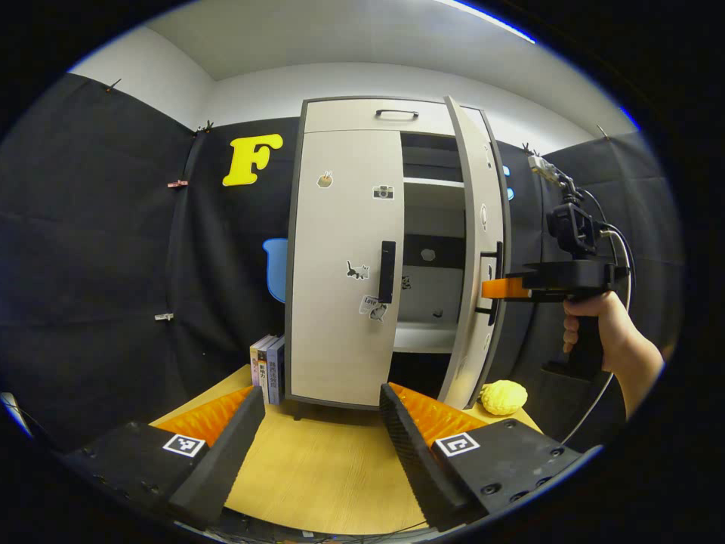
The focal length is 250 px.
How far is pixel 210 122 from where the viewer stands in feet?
2.941

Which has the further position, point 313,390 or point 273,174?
point 273,174

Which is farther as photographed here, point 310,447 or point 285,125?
point 285,125

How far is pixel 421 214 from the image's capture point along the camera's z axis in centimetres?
81.6

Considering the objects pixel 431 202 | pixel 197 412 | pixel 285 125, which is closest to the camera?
pixel 197 412

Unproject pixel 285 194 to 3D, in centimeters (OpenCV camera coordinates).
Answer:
(-31.5, -37.7, 93.9)

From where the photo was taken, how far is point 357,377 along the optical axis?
56.8 centimetres

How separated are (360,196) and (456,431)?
21.04 inches

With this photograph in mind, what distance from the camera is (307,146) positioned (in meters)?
0.537

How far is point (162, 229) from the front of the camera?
80.4 centimetres

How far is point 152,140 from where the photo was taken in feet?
2.028

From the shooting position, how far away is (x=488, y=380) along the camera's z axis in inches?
34.25

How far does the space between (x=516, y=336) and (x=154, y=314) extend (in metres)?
1.610

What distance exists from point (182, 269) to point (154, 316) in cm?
29.6

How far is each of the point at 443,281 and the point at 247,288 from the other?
802 millimetres

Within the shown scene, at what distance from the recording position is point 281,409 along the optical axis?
666 millimetres

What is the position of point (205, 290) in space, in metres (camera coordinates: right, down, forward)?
(-0.718, 0.097, 0.943)

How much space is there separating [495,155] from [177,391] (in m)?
1.715

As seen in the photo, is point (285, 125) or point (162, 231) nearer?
point (162, 231)

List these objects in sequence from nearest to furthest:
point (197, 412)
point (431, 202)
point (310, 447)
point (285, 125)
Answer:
1. point (197, 412)
2. point (310, 447)
3. point (431, 202)
4. point (285, 125)

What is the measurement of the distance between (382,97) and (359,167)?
0.969 ft

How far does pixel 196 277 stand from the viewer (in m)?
0.934

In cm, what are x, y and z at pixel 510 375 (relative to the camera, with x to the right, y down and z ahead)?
(70.8, 52.0, 87.0)
